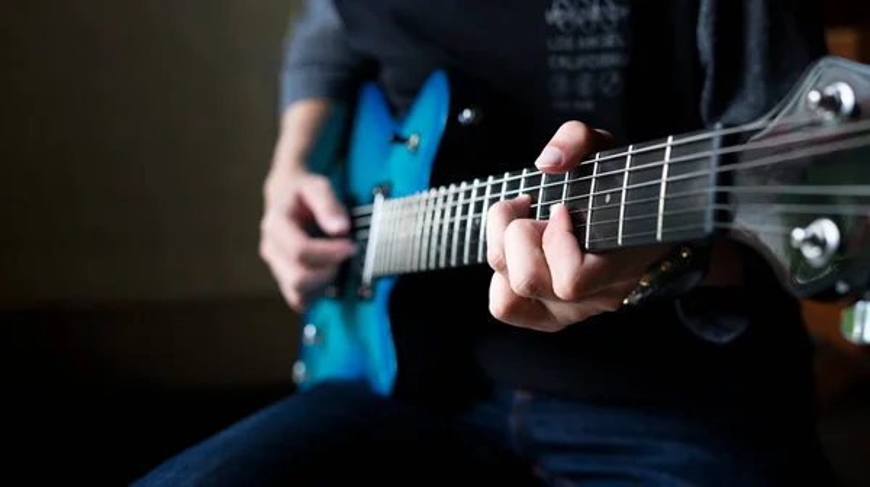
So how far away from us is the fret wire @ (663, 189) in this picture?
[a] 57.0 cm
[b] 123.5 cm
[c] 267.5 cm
a
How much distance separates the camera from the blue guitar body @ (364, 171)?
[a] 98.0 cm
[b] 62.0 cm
a
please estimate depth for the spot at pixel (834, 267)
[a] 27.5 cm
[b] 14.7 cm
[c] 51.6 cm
c
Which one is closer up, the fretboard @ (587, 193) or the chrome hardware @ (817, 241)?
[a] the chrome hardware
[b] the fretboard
a
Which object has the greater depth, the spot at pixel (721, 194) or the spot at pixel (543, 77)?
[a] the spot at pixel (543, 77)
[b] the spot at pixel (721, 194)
a
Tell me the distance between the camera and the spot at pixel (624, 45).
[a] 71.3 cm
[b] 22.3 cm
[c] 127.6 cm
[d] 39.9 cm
a
